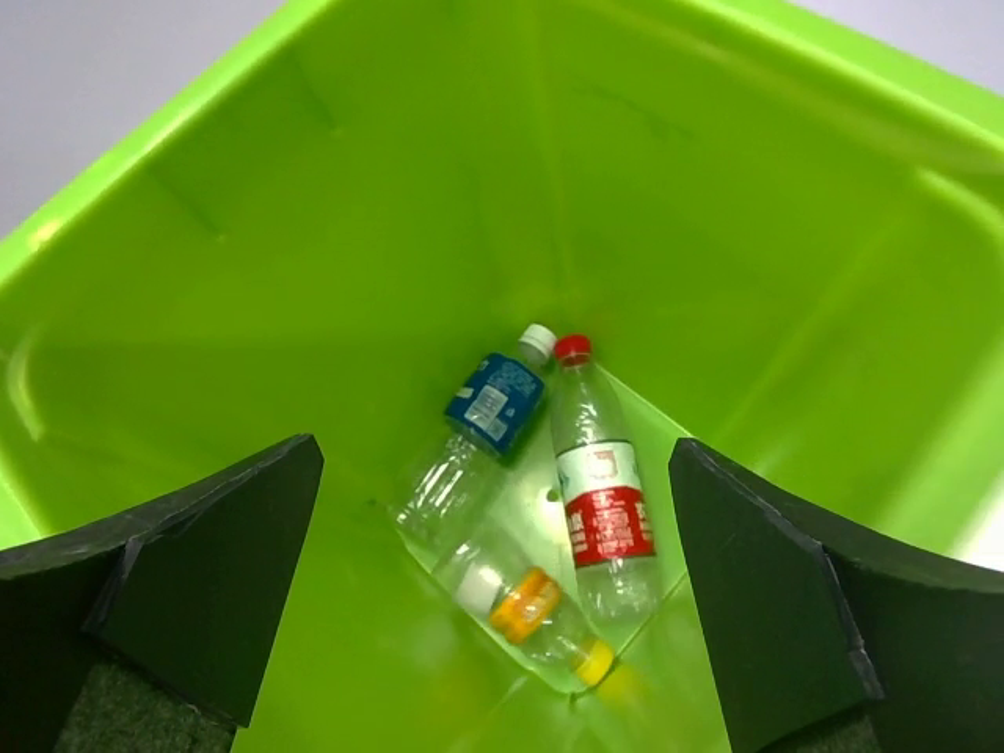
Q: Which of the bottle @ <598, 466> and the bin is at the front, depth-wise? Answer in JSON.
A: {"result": "bin"}
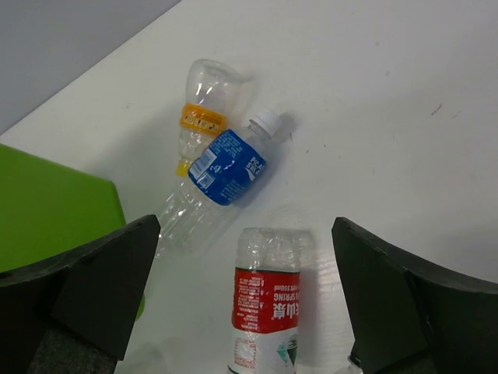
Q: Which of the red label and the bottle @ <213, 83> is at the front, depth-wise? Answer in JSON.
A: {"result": "red label"}
